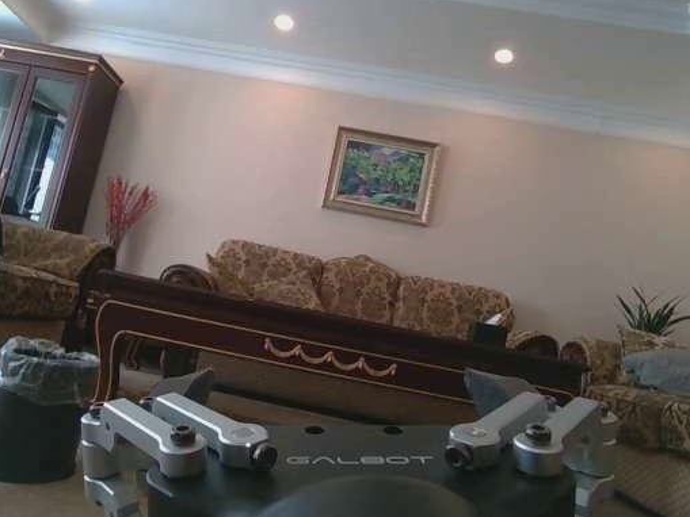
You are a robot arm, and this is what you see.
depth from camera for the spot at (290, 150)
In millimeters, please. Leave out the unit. 4114
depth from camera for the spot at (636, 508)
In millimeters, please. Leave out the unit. 2145
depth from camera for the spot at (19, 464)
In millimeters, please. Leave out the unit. 1112
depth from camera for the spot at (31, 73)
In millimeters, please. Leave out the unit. 3748
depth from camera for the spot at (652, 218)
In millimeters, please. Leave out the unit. 4031
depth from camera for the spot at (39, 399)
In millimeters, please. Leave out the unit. 1124
